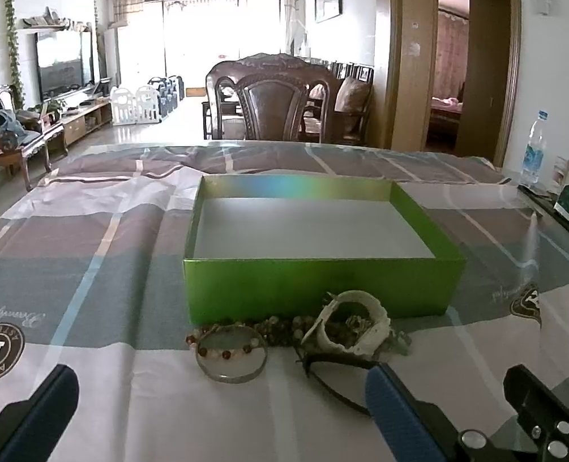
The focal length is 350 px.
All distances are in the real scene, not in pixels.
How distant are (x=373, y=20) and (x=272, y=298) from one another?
3.008 meters

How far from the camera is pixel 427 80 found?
2155 millimetres

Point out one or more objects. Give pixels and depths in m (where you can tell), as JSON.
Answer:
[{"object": "silver bangle", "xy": [232, 358]}, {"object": "green open box", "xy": [323, 285], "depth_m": 0.306}, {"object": "white watch", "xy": [354, 330], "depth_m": 0.305}]

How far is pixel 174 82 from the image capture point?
4.936m

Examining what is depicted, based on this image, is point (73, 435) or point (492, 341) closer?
point (73, 435)

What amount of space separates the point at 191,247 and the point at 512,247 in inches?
20.87

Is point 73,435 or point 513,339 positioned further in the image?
point 513,339

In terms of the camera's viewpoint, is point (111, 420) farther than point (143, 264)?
No

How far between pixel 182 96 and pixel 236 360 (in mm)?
5757

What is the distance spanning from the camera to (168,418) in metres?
0.221

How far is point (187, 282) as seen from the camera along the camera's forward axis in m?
0.288

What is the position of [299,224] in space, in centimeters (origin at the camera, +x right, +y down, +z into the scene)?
(2.1, -0.9, 47.1)

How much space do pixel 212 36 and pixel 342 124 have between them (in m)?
3.657

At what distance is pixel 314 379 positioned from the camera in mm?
270

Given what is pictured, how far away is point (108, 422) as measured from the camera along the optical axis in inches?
8.13

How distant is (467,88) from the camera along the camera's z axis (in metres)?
3.003

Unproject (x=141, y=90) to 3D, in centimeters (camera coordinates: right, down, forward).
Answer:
(-193.9, -206.1, 438.0)

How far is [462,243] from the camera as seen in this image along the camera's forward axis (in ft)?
1.651
